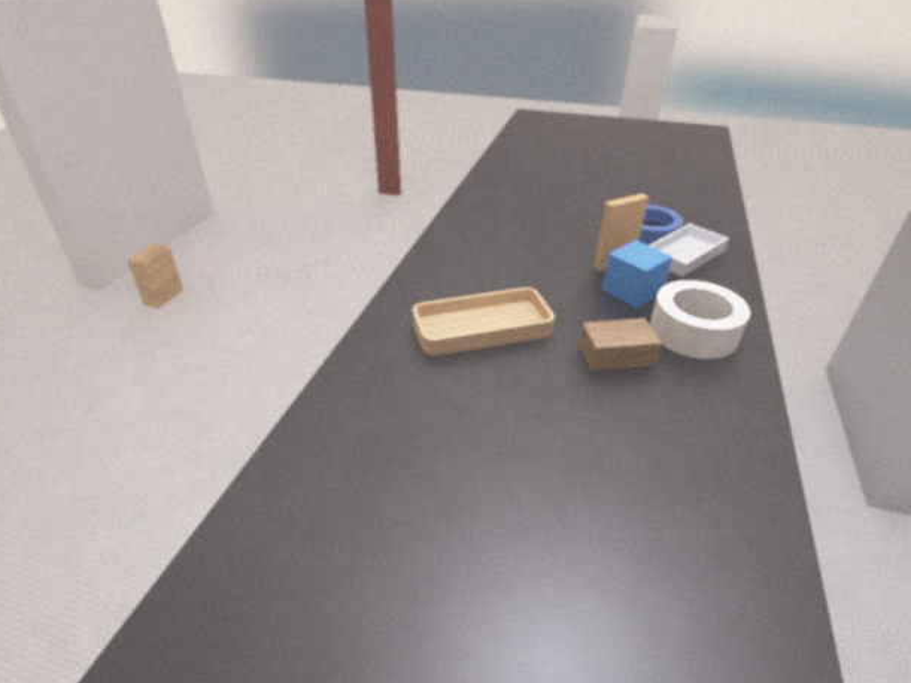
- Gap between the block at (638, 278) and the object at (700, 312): 0.03 m
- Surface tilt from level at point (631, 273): 89 degrees
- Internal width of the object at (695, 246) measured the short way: 0.07 m
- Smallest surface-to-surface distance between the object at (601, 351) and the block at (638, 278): 0.08 m
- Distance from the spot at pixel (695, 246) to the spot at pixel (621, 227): 0.18 m
